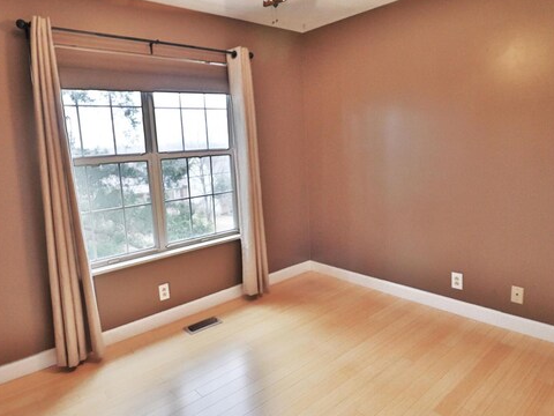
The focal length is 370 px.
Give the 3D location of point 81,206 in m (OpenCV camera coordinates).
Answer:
(-1.39, -0.01, 2.60)

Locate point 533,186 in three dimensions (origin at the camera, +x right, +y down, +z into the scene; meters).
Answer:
(1.71, -0.14, 2.56)

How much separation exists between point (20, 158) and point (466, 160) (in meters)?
3.09

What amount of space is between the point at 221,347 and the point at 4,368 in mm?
1377

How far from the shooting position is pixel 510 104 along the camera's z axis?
257cm

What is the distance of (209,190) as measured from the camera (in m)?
3.30

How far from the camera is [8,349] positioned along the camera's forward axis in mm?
2334

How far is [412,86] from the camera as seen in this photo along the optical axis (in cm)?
305

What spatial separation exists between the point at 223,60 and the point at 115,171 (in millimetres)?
1309

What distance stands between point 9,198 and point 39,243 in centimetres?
34

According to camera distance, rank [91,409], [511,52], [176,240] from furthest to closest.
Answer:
1. [176,240]
2. [511,52]
3. [91,409]

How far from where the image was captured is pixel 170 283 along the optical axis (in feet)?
10.1

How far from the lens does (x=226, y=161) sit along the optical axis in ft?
11.1

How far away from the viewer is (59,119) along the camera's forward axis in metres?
2.29

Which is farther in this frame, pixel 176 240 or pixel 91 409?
pixel 176 240

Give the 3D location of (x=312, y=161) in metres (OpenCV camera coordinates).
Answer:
(0.37, -0.50, 3.95)

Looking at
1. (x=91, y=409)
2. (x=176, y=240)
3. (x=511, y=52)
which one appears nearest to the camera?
(x=91, y=409)

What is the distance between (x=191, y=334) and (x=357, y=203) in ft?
6.29

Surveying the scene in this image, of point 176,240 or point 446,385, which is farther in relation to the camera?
point 176,240

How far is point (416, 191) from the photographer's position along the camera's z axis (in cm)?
317

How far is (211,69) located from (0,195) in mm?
1816

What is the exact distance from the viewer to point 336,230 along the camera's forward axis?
3.88 meters

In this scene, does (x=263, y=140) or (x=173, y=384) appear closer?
(x=173, y=384)
